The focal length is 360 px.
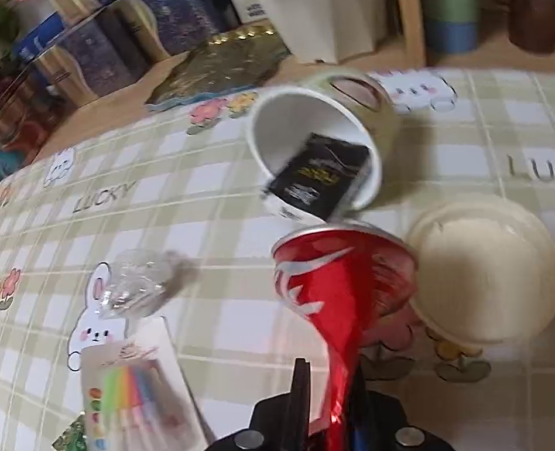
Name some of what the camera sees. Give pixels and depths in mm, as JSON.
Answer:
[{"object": "candle pack", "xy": [138, 399], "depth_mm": 178}, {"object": "cream lid", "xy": [486, 273], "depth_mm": 172}, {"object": "crushed red soda can", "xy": [343, 287], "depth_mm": 95}, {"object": "tipped white paper cup", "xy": [279, 133], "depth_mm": 231}]

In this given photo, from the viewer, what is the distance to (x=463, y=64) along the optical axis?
1.106 ft

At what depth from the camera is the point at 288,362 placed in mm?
182

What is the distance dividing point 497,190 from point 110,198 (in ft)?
1.12

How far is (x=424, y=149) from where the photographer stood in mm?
240

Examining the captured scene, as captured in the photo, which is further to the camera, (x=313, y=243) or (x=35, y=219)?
(x=35, y=219)

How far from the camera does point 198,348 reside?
0.674ft

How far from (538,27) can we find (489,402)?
42.3cm

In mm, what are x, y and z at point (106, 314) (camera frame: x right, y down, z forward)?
(-134, 63, 251)

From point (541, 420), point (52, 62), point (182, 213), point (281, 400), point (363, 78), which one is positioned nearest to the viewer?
point (281, 400)

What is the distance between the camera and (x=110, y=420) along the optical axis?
16.5 centimetres

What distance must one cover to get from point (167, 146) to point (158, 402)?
0.25m

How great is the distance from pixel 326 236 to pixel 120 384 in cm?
16.2

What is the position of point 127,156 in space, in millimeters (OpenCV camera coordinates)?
(-168, -81, 377)

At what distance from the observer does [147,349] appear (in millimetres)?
217

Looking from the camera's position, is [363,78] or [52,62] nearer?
[363,78]

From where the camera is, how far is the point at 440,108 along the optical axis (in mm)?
263

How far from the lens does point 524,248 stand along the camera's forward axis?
17.2 cm
